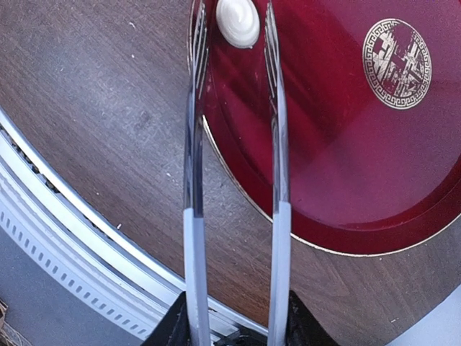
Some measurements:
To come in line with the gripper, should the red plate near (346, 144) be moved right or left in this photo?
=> left
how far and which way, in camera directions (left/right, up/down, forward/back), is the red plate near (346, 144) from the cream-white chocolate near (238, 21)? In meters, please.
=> right by 0.078; down by 0.069; forward by 0.037
